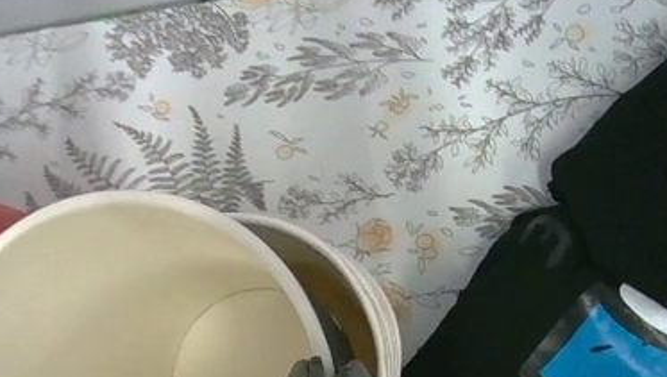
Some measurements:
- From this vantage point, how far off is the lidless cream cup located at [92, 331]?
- About 7.2 in.
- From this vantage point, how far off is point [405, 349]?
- About 14.9 in.
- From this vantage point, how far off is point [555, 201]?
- About 14.2 in.
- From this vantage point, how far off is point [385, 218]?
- About 15.6 in.
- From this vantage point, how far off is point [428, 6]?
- About 16.5 in.
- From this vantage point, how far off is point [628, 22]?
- About 15.8 in.
